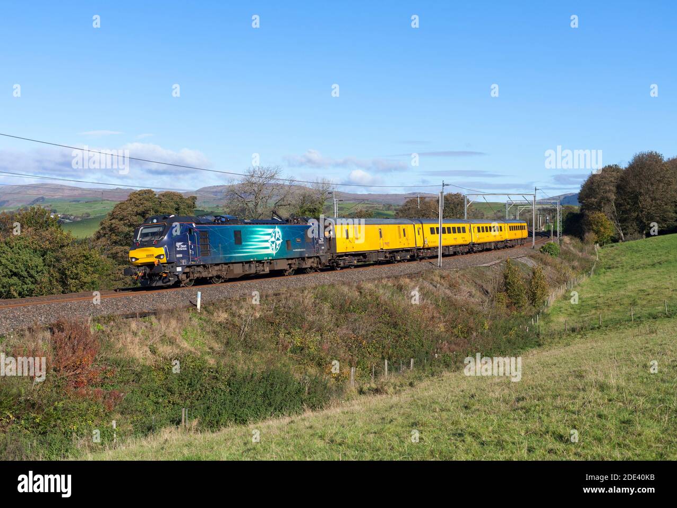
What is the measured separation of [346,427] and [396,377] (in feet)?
37.9

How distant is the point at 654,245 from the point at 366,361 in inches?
2676

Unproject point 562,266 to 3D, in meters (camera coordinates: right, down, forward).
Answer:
(25.79, 1.44, 63.08)

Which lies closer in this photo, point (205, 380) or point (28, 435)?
point (28, 435)

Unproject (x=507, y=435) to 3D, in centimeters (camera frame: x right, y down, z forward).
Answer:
(360, 385, 1160)

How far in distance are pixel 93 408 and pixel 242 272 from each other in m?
14.6

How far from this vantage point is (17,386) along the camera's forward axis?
15.2 meters

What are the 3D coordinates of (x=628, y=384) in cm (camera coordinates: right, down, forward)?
(774, 350, 1461)

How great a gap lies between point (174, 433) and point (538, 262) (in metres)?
53.2

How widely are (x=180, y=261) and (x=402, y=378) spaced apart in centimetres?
1167

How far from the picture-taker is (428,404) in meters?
16.6

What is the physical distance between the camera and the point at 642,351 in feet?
70.0

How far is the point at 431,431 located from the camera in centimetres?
1281

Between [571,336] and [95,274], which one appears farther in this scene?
[95,274]

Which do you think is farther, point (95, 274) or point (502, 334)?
point (95, 274)

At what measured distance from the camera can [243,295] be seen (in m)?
26.0

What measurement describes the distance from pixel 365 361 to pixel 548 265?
41.5 m

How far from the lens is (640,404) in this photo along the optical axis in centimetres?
1264

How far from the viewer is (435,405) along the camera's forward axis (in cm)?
1622

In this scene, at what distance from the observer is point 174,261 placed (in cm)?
2533

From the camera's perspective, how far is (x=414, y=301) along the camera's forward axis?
113ft
